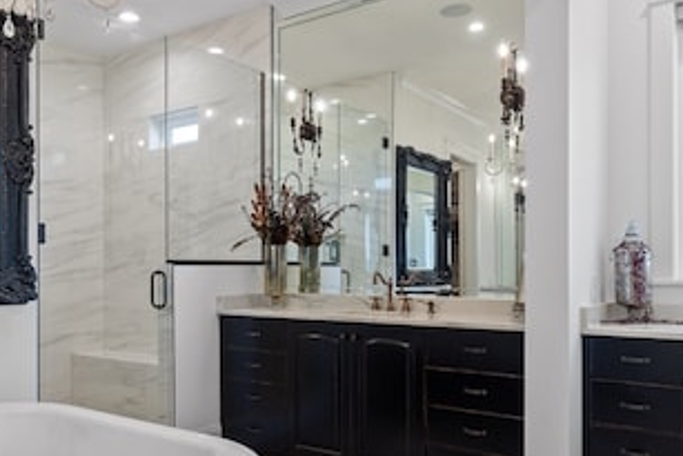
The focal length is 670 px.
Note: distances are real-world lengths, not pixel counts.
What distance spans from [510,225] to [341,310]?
1.09 m

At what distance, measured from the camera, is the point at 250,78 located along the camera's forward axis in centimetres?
462

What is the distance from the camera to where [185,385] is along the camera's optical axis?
4.04 m

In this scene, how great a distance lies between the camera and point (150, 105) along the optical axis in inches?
201

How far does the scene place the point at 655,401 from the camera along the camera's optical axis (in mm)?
2795

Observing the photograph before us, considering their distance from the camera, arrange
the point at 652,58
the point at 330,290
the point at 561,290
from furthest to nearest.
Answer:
the point at 330,290 > the point at 652,58 > the point at 561,290

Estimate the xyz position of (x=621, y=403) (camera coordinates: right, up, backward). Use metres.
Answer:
(1.13, -0.73, -2.85)

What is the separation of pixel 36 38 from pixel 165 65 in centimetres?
232

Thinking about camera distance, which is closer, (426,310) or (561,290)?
(561,290)

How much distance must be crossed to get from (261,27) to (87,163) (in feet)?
6.01

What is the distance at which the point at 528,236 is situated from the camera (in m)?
2.91

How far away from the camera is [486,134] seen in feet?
12.6

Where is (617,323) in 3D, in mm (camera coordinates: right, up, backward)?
(1180, -426, -3051)

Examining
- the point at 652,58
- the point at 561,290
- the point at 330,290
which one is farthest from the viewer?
the point at 330,290

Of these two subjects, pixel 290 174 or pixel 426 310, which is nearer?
pixel 426 310

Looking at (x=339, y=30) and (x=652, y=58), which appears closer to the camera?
(x=652, y=58)

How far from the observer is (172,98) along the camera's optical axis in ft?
16.3

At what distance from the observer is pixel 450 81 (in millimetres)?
3957

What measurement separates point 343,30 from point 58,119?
2.34m

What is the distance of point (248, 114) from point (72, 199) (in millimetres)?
1652

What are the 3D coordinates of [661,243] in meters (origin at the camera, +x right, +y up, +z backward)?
(1.46, -0.09, -3.29)

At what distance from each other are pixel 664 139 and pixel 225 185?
2.67 meters

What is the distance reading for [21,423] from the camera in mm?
2425
